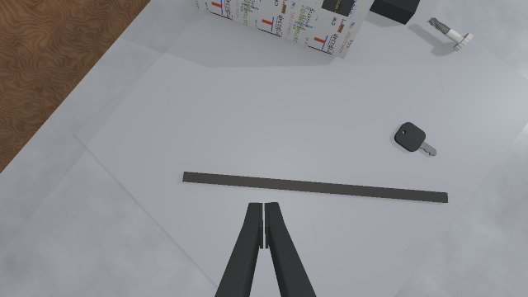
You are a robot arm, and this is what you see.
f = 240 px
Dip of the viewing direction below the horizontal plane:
79°
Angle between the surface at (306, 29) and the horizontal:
75°
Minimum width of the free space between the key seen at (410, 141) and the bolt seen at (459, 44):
10 centimetres
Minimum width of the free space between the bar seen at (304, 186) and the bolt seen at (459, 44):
16 centimetres
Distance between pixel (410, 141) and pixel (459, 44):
12 centimetres
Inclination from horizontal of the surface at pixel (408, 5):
1°
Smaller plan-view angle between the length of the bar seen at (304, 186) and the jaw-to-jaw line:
6°
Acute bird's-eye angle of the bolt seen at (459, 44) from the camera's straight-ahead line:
48°
